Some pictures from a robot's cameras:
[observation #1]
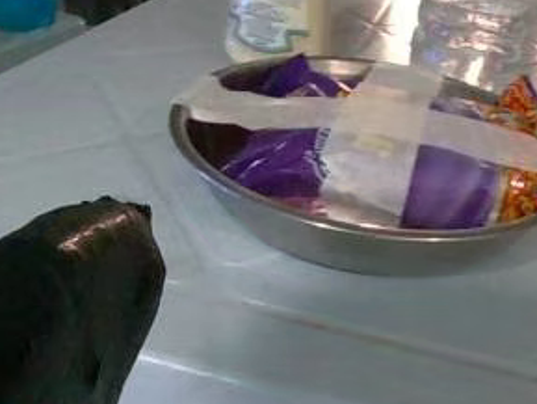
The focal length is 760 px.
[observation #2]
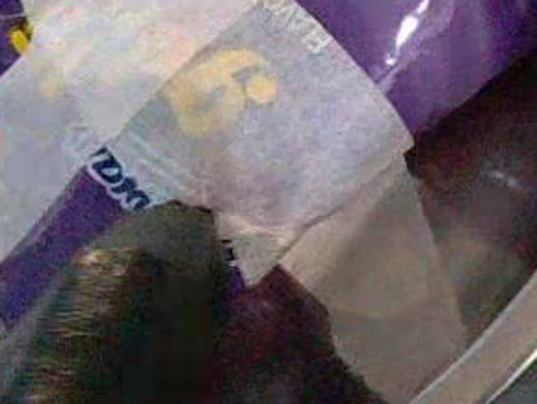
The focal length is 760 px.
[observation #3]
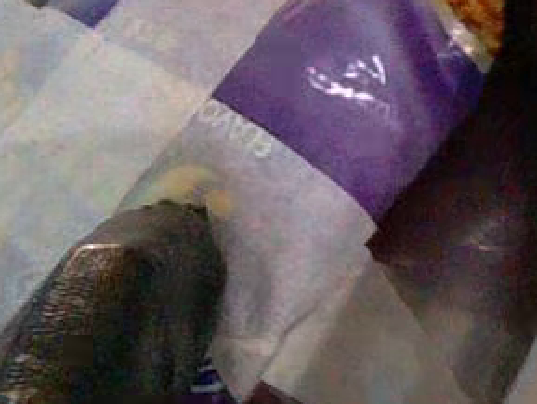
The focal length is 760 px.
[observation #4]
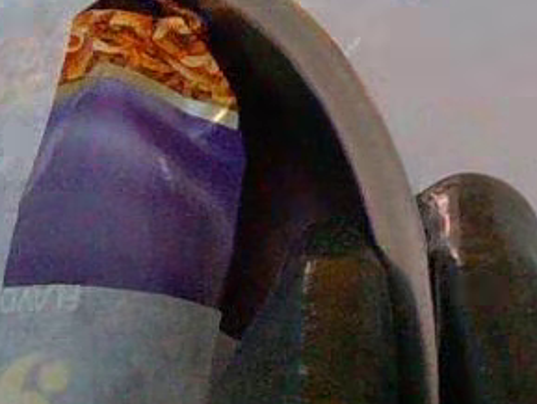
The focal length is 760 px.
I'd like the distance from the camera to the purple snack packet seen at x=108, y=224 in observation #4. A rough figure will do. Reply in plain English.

The camera's distance to the purple snack packet seen at x=108, y=224 in observation #4 comes out to 105 millimetres.

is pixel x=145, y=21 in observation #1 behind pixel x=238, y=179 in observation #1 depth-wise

yes

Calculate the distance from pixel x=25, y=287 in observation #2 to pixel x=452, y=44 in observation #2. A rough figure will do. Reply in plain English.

The distance from pixel x=25, y=287 in observation #2 to pixel x=452, y=44 in observation #2 is 73 millimetres.

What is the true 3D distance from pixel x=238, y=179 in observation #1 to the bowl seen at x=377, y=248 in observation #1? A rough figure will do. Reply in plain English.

From pixel x=238, y=179 in observation #1 to the bowl seen at x=377, y=248 in observation #1 it is 58 millimetres.

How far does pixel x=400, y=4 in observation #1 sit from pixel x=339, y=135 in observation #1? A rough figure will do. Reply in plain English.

In the real scene, pixel x=339, y=135 in observation #1 and pixel x=400, y=4 in observation #1 are separated by 370 millimetres, point to point.

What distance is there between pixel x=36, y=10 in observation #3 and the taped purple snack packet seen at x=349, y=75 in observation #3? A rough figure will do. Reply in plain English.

The Euclidean distance from pixel x=36, y=10 in observation #3 to the taped purple snack packet seen at x=349, y=75 in observation #3 measures 74 millimetres.

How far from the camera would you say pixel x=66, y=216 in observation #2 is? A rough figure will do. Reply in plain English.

The image puts pixel x=66, y=216 in observation #2 at a depth of 113 millimetres.

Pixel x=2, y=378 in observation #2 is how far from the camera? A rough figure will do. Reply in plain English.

The depth of pixel x=2, y=378 in observation #2 is 64 millimetres.

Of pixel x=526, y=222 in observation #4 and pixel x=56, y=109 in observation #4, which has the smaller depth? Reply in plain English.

Of the two, pixel x=526, y=222 in observation #4 and pixel x=56, y=109 in observation #4, the one nearest the camera is pixel x=526, y=222 in observation #4.

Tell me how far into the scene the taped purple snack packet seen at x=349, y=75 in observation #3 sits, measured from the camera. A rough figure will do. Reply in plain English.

The camera's distance to the taped purple snack packet seen at x=349, y=75 in observation #3 comes out to 102 millimetres.

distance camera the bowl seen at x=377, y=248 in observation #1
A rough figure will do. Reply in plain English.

Measured from the camera, the bowl seen at x=377, y=248 in observation #1 is 241 millimetres away.

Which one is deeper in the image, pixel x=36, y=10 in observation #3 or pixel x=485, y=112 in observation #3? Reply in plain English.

From the camera's viewpoint, the farther of pixel x=485, y=112 in observation #3 and pixel x=36, y=10 in observation #3 is pixel x=36, y=10 in observation #3.

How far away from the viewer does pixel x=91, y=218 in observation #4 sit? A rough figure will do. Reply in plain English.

The depth at pixel x=91, y=218 in observation #4 is 105 millimetres.

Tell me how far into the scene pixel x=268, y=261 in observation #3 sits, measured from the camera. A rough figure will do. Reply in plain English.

The camera is separated from pixel x=268, y=261 in observation #3 by 104 millimetres.

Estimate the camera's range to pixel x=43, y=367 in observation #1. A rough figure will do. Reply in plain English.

Pixel x=43, y=367 in observation #1 is at a depth of 69 millimetres.

